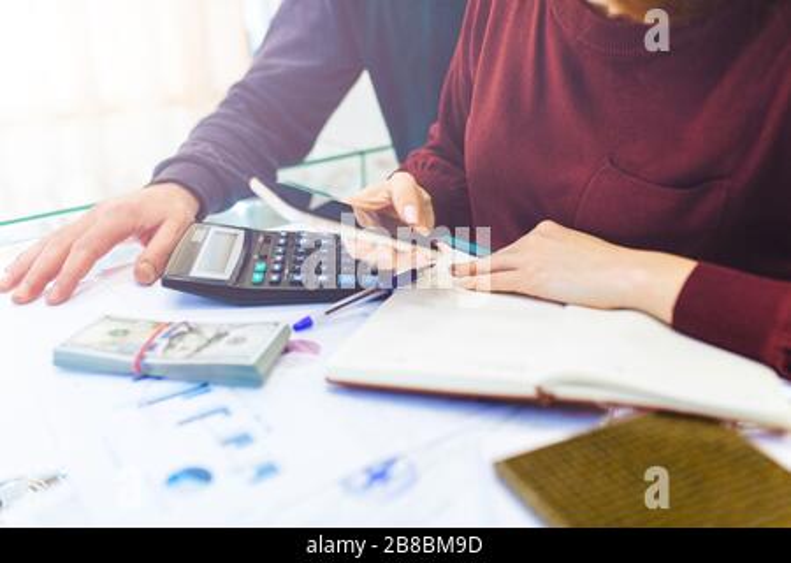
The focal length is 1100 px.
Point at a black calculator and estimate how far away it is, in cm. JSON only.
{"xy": [266, 266], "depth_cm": 84.4}
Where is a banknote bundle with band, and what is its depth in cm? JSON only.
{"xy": [176, 350], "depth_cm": 72.0}
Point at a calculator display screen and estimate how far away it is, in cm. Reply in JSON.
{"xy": [217, 254], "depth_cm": 84.8}
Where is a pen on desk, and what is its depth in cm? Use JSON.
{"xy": [359, 299], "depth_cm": 81.2}
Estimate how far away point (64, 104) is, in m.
1.209
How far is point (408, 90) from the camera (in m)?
1.079
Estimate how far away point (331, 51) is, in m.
1.136
